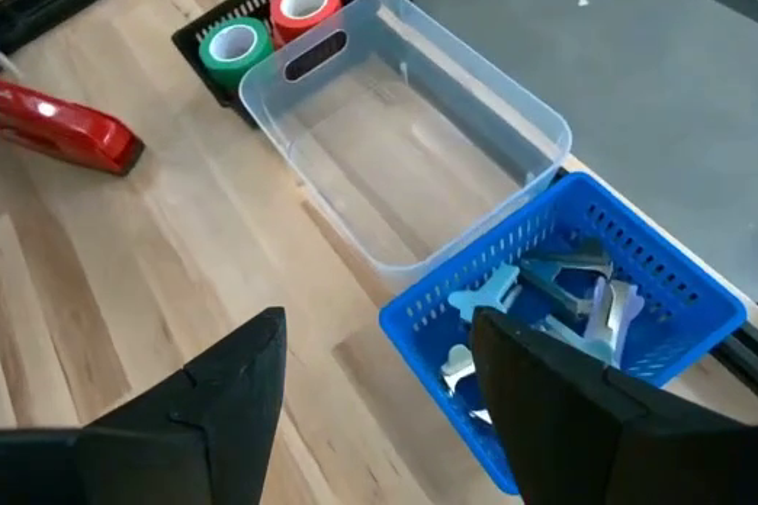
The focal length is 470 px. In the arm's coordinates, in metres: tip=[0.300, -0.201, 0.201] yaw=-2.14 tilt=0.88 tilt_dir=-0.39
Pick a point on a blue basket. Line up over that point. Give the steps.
Blue basket: pixel (691, 315)
Going straight down, the gripper lands at: (432, 431)
Error right in the picture ≈ 0.147 m
Error up in the picture ≈ 0.052 m
Picture right, in the arm's axes = (cos(yaw), sin(yaw)) = (cos(-2.14), sin(-2.14)) = (-0.539, -0.842)
Picture up, in the arm's axes = (-sin(yaw), cos(yaw)) = (0.842, -0.539)
Move = error right × picture right + error up × picture up = 0.147 × (-0.539, -0.842) + 0.052 × (0.842, -0.539) = (-0.035, -0.152) m
Target = tip + move = (0.300, -0.201) + (-0.035, -0.152) = (0.265, -0.353) m
Length of the move = √((-0.035)² + (-0.152)²) = 0.156 m
Already lined up (within 0.02 m)? 0.156 ≥ 0.02, so no
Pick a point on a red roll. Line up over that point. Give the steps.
Red roll: pixel (292, 18)
Going straight down, the gripper lands at: (432, 431)
Error right in the picture ≈ -0.084 m
Error up in the picture ≈ 0.322 m
Picture right, in the arm's axes = (cos(yaw), sin(yaw)) = (cos(-2.14), sin(-2.14)) = (-0.539, -0.842)
Picture up, in the arm's axes = (-sin(yaw), cos(yaw)) = (0.842, -0.539)
Move = error right × picture right + error up × picture up = -0.084 × (-0.539, -0.842) + 0.322 × (0.842, -0.539) = (0.316, -0.103) m
Target = tip + move = (0.300, -0.201) + (0.316, -0.103) = (0.616, -0.304) m
Length of the move = √(0.316² + (-0.103)²) = 0.332 m
Already lined up (within 0.02 m)? 0.332 ≥ 0.02, so no
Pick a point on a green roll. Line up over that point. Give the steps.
Green roll: pixel (237, 41)
Going straight down, the gripper lands at: (432, 431)
Error right in the picture ≈ -0.133 m
Error up in the picture ≈ 0.310 m
Picture right, in the arm's axes = (cos(yaw), sin(yaw)) = (cos(-2.14), sin(-2.14)) = (-0.539, -0.842)
Picture up, in the arm's axes = (-sin(yaw), cos(yaw)) = (0.842, -0.539)
Move = error right × picture right + error up × picture up = -0.133 × (-0.539, -0.842) + 0.310 × (0.842, -0.539) = (0.333, -0.055) m
Target = tip + move = (0.300, -0.201) + (0.333, -0.055) = (0.633, -0.256) m
Length of the move = √(0.333² + (-0.055)²) = 0.338 m
Already lined up (within 0.02 m)? 0.338 ≥ 0.02, so no
